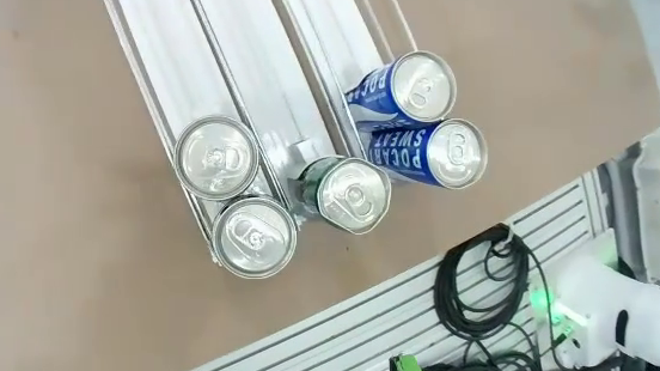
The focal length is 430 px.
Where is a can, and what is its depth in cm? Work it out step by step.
Location: (215, 150)
Endpoints: (173, 158), (258, 158)
Size in the image = 258 - 173 = 85 px
Physical size ≈ 5.4 cm
Distance from the camera = focal length * physical size / size in the image = 430 * 5.4 / 85 = 27.3 cm
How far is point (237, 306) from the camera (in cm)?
43.9
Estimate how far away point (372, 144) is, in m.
0.40
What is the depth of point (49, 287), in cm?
40.9
